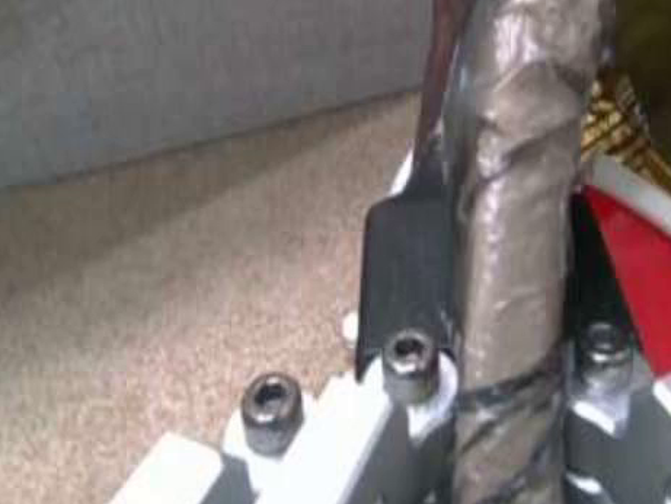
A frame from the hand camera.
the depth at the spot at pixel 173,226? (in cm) Approx. 53.0 centimetres.
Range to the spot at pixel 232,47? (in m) Approx. 0.510 metres.
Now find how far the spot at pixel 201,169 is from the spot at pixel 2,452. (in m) Approx. 0.193 metres.
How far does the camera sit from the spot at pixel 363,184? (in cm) Approx. 53.1 centimetres.
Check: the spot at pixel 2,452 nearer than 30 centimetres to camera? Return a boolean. False
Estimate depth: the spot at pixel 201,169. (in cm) Approx. 55.2 centimetres.
